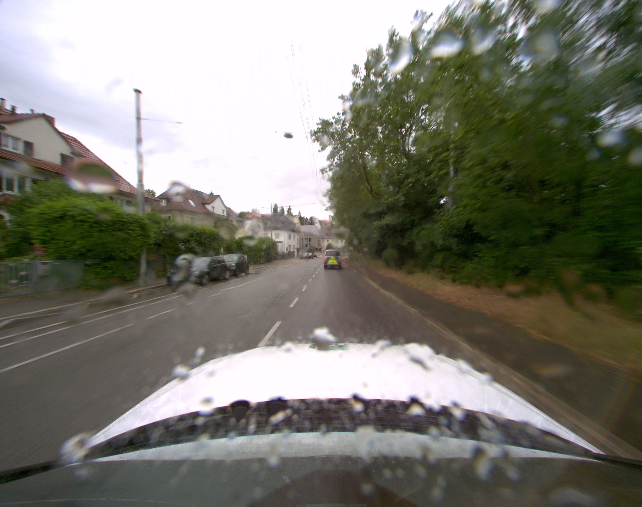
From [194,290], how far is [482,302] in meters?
11.0

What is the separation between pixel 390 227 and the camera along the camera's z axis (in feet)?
45.4

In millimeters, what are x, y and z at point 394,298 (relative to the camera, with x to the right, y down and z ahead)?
(2208, 1467, 7698)

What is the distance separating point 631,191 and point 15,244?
925 inches

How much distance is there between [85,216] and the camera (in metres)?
9.57

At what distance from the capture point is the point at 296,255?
70.0 meters

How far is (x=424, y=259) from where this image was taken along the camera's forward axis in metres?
13.5

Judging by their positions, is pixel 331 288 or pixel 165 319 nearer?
pixel 165 319

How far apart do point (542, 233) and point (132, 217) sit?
52.6ft

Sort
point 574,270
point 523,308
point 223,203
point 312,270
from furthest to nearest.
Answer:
1. point 223,203
2. point 312,270
3. point 574,270
4. point 523,308

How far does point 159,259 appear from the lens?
1466cm

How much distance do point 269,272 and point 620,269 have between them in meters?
18.7

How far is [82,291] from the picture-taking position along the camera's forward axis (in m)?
9.51

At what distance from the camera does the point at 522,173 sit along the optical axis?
5.33 metres

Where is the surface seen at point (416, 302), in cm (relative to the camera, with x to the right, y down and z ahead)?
(258, 141, 679)

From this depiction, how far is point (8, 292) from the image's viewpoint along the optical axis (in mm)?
8801

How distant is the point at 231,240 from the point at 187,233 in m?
19.2

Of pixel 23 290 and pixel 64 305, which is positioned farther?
pixel 23 290

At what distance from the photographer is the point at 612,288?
4752mm

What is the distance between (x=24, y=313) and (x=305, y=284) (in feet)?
29.7

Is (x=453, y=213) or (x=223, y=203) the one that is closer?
(x=453, y=213)

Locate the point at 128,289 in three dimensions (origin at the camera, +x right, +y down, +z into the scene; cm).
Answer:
(-835, 157, 1018)

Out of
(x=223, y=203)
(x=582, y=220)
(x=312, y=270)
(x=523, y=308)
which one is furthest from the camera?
(x=223, y=203)
